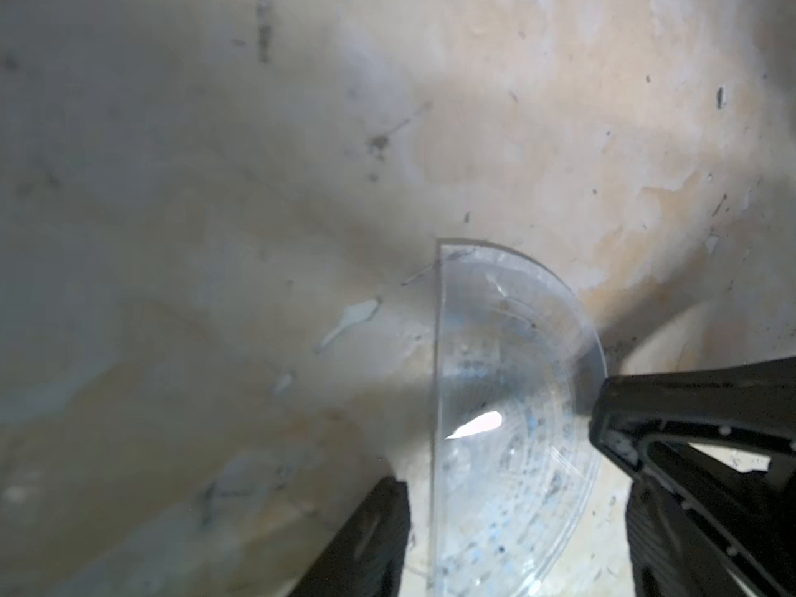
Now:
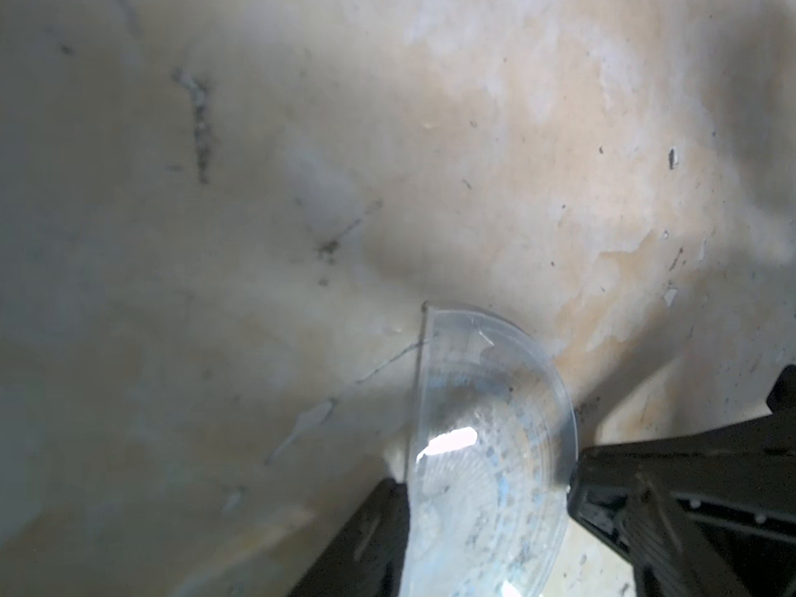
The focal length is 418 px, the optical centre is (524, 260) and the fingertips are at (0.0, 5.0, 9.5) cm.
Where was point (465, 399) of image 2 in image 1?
[497, 321]
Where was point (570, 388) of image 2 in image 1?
[606, 323]
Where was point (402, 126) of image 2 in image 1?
[452, 28]
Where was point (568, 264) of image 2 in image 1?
[611, 195]
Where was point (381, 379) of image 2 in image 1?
[424, 285]
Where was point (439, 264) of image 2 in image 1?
[483, 177]
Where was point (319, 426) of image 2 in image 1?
[365, 322]
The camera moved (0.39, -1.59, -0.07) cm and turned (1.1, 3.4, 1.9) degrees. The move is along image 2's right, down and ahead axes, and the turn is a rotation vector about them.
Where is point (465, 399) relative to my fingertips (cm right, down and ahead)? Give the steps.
Match in image 1: (497, 321)
Lens distortion: small
Without the rotation = (497, 321) rotated by (-1.1, -3.4, -1.9) degrees = (474, 331)
Parallax in y = 331 - 399 = -68 px
Pixels from centre = 331 - 260 = 71 px
Depth = (focal length * move down - pixels from centre * move ahead) / parallax = (418 * (-1.59) - 71 * (-0.07)) / (-68) = (-664.62 - (-4.97)) / (-68) = -659.65 / (-68) = 9.7 cm
Right of the camera: about -1.4 cm
Down from the camera: about 3.0 cm
From the fingertips = (right, down, depth) - fingertips = (-1.4, 3.0, 9.7) - (0.0, 5.0, 9.5) = (-1.4, -2.0, 0.2) cm
Is that point where the fingertips would close? maybe
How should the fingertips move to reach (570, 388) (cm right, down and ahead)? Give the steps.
Match in image 1: (606, 323)
Lens distortion: small
Without the rotation = (606, 323) rotated by (-1.1, -3.4, -1.9) degrees = (583, 328)
Parallax in y = 328 - 388 = -60 px
Pixels from centre = 328 - 260 = 68 px
Depth = (focal length * move down - pixels from centre * move ahead) / parallax = (418 * (-1.59) - 68 * (-0.07)) / (-60) = (-664.62 - (-4.76)) / (-60) = -659.86 / (-60) = 11.0 cm
Right of the camera: about 1.2 cm
Down from the camera: about 3.1 cm
From the fingertips = (right, down, depth) - fingertips = (1.2, 3.1, 11.0) - (0.0, 5.0, 9.5) = (1.2, -1.9, 1.5) cm
Is that point where the fingertips would close? no
